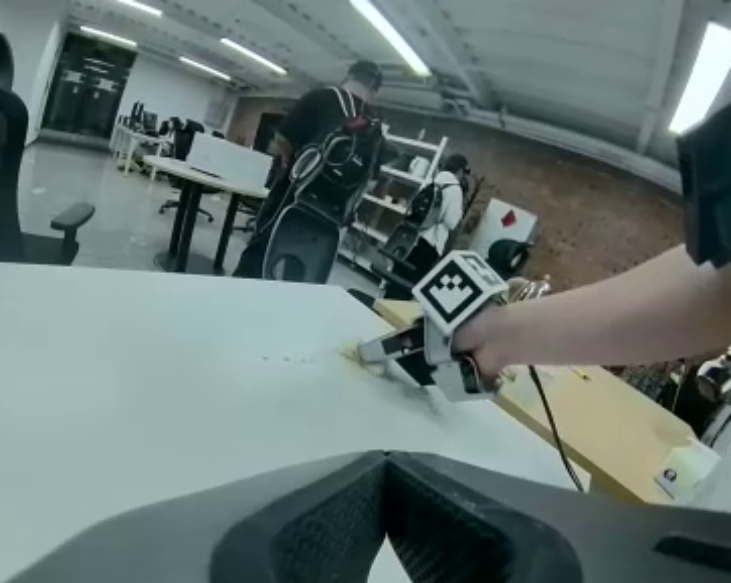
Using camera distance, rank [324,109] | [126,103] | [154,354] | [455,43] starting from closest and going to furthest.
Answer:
[154,354], [324,109], [455,43], [126,103]

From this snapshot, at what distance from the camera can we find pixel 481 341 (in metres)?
0.313

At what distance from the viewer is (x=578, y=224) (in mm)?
3048

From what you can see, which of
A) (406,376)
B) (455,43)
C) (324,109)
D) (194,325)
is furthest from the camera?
(455,43)

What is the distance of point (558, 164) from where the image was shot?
3.195m

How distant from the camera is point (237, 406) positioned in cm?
25.5

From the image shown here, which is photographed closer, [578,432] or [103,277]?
[103,277]

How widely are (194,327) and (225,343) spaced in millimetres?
43

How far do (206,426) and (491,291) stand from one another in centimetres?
29.1

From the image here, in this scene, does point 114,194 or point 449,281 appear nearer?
point 449,281

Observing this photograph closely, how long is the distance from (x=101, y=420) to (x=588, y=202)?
411.2cm

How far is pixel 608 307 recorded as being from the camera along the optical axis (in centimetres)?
22.9

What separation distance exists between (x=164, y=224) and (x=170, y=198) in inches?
51.75

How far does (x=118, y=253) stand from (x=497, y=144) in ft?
14.044

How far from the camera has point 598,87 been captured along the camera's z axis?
2.170 meters

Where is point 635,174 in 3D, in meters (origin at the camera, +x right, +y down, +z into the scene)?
(3.067, -1.394, 2.683)

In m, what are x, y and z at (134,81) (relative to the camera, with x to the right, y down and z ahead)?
(-4.142, -3.797, 4.154)

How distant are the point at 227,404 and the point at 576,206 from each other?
13.029 ft

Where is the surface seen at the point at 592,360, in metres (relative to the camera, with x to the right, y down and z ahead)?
(0.220, 0.065, 0.248)

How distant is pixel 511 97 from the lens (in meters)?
3.225

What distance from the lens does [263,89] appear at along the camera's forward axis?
4847 mm

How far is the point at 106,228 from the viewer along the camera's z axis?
2270 millimetres
